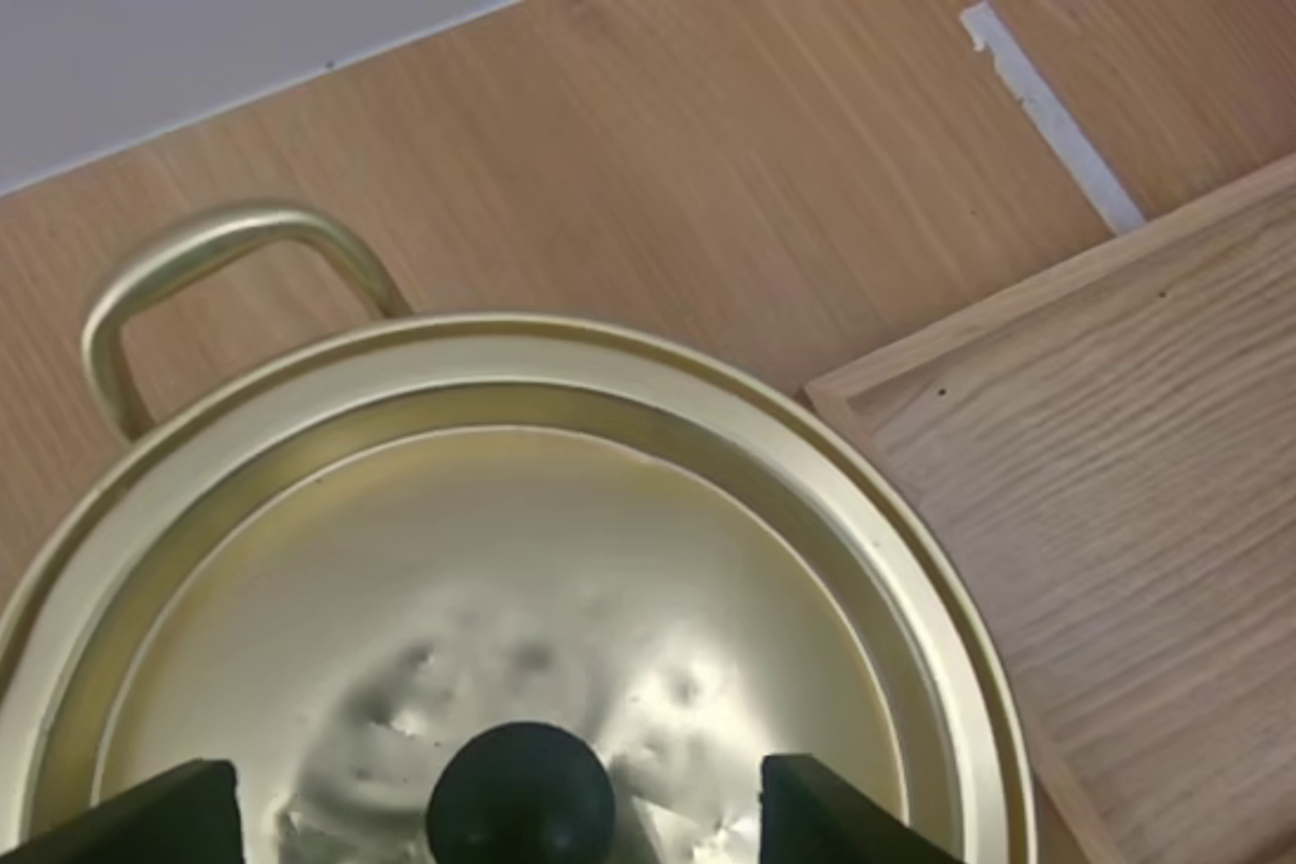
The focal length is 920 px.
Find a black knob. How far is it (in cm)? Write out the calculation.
Pixel: (520, 825)
Edge pixels: (443, 777), (605, 858)
Size in the image = sqrt((605 - 443)^2 + (858 - 777)^2) = 181 px
Actual size: about 2.4 cm
Depth = focal length * actual size / size in the image = 920 * 2.4 / 181 = 12.2 cm
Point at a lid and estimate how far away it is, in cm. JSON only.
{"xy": [430, 532], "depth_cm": 15.8}
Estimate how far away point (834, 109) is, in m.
0.270
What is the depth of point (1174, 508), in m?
0.240
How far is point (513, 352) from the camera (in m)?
0.161
